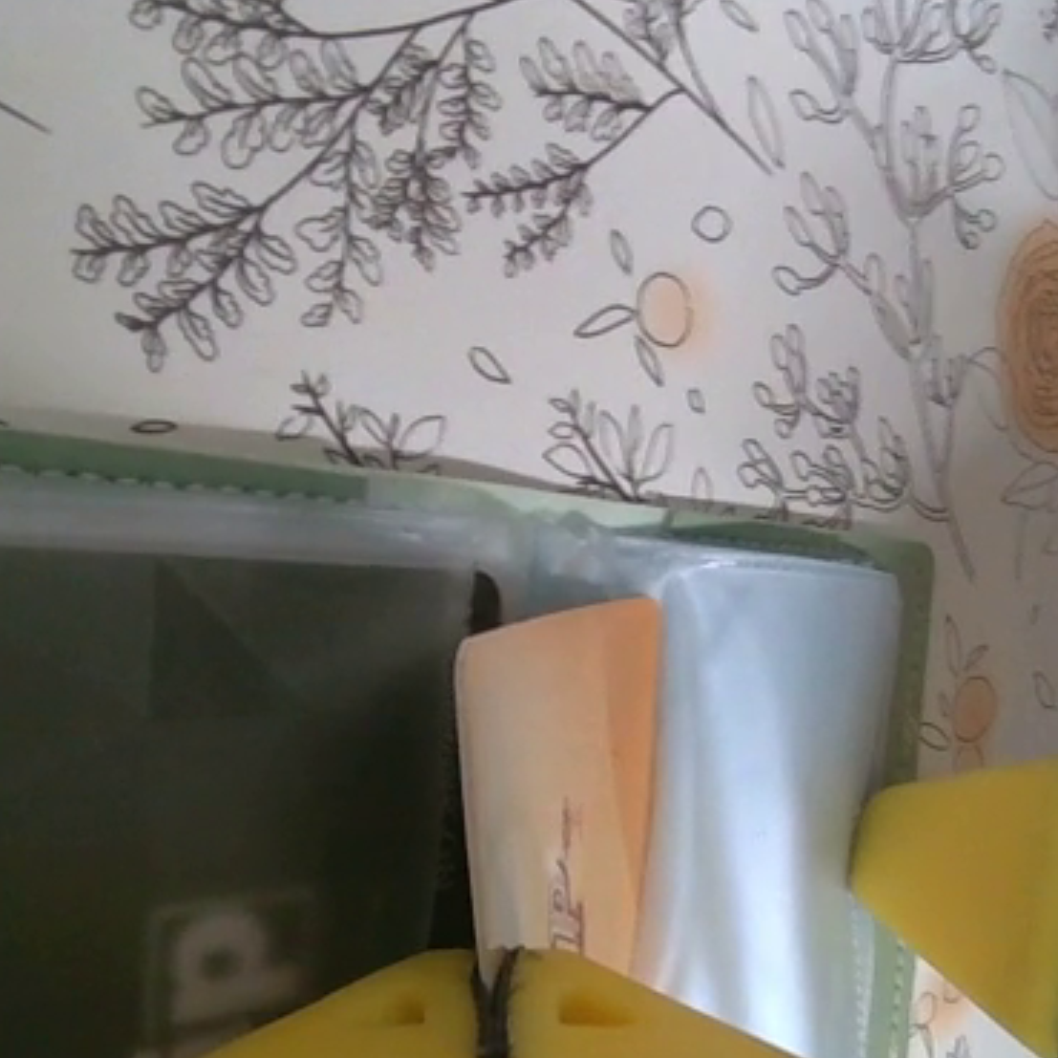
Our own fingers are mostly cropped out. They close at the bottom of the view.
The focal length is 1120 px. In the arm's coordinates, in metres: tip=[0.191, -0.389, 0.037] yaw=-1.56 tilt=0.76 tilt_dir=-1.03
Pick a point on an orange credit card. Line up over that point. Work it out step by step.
Orange credit card: at (554, 692)
Where the gripper would land: (368, 943)
Offset right in the picture ≈ 0.016 m
Offset up in the picture ≈ 0.024 m
Picture right, in the arm's axes = (cos(yaw), sin(yaw)) = (cos(-1.56), sin(-1.56)) = (0.011, -1.000)
Picture up, in the arm's axes = (-sin(yaw), cos(yaw)) = (1.000, 0.011)
Move = offset right · picture right + offset up · picture up = 0.016 · (0.011, -1.000) + 0.024 · (1.000, 0.011) = (0.024, -0.016) m
New position = tip + move = (0.191, -0.389) + (0.024, -0.016) = (0.215, -0.405) m
Length of the move = √(0.024² + (-0.016)²) = 0.029 m
Lined up before the move (within 0.02 m)? 0.029 ≥ 0.02, so no
